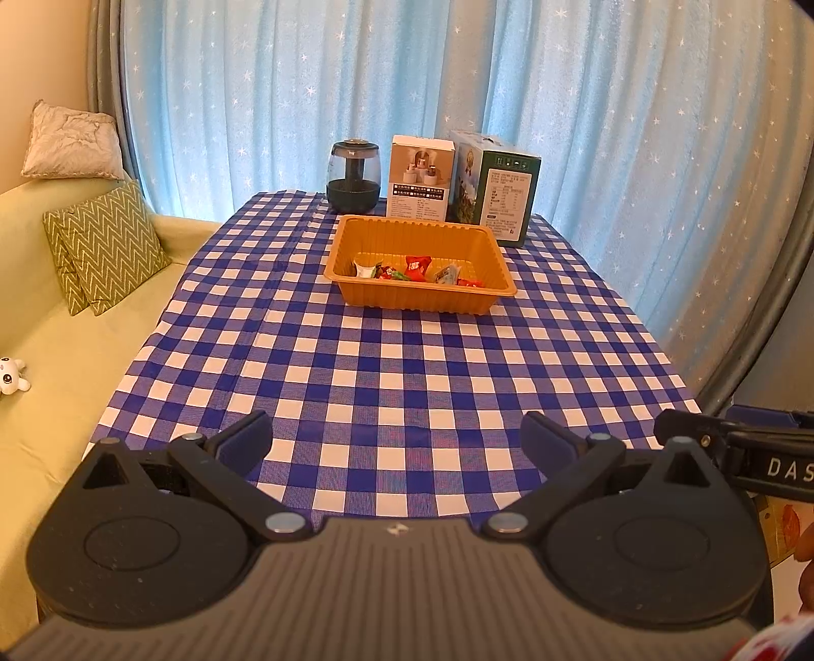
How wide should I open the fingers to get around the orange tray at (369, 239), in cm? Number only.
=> 27.4
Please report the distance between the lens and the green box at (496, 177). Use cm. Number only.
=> 69.3
